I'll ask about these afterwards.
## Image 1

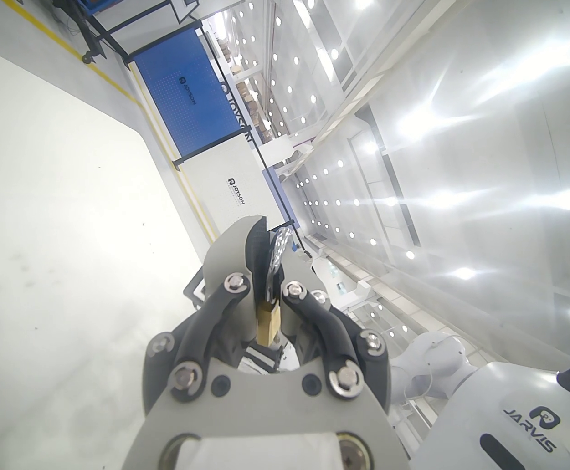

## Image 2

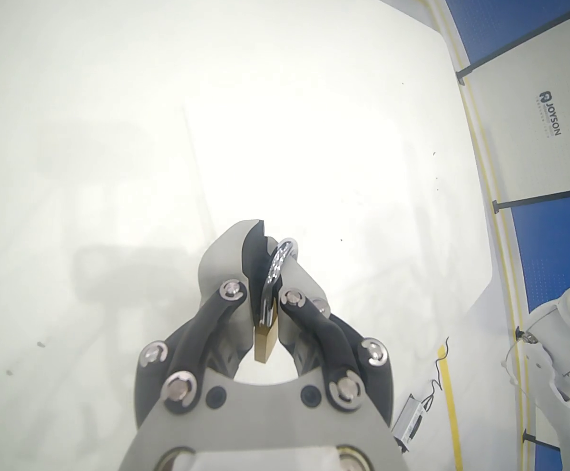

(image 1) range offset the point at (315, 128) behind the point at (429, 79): 2.63 metres.
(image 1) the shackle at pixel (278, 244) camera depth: 0.11 metres.
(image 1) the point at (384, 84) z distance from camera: 4.13 metres.
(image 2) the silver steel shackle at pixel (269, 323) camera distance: 0.11 metres.
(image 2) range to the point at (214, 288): 0.09 metres.
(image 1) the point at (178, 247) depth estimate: 0.57 metres.
